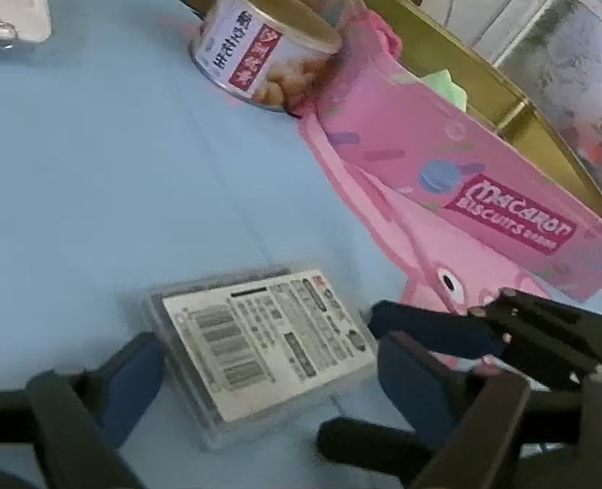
the flat packet at pixel (263, 349) depth value (inches) ... 6.9
the tablecloth at pixel (15, 214) range from camera (inches) ... 6.4
depth reading for the biscuit box at pixel (468, 185) (inches) ... 13.7
the can at pixel (263, 42) z distance from camera (inches) ... 11.4
lens-to-spot at pixel (223, 140) distance (inches) ... 10.5
